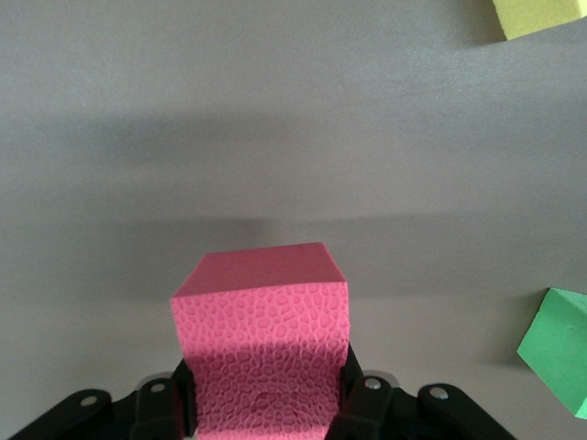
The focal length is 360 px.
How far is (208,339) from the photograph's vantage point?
11.8 centimetres

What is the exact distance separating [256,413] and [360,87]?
0.186m

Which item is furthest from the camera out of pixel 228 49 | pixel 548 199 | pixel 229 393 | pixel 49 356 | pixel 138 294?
pixel 49 356

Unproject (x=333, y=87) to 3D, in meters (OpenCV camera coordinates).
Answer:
(0.023, -0.083, 0.218)

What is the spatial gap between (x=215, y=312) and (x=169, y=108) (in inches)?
6.20

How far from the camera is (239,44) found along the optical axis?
21.2 centimetres

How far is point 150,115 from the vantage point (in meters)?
0.226

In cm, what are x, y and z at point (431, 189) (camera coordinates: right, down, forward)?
(9.1, -2.2, 23.7)

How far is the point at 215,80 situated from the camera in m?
0.219

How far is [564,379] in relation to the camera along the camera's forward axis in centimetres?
23.6

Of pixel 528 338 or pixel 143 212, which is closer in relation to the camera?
pixel 143 212

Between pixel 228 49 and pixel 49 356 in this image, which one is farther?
pixel 49 356

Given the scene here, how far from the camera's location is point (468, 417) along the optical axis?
95mm

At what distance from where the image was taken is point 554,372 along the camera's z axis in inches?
9.57

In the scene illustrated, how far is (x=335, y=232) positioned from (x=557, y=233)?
0.155 m

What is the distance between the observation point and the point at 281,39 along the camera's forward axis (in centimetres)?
21.1

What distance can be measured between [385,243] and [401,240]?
0.011 meters

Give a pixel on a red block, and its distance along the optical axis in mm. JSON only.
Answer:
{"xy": [261, 344], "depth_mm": 119}
